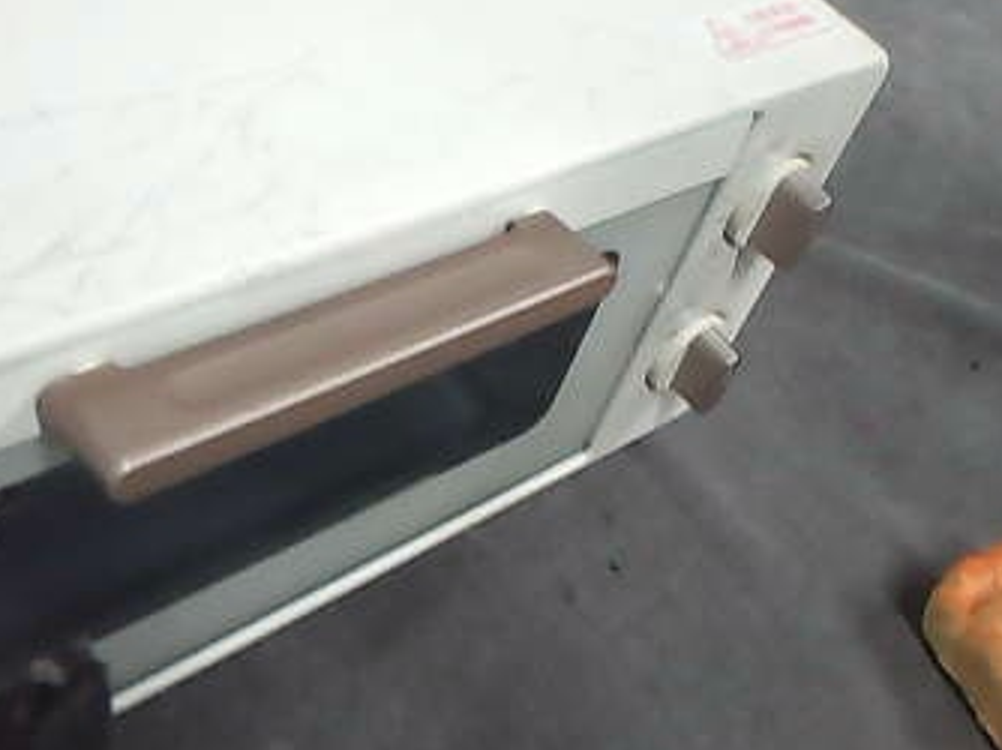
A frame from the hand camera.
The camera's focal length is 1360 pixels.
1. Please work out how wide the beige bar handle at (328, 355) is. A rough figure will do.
1 inch.
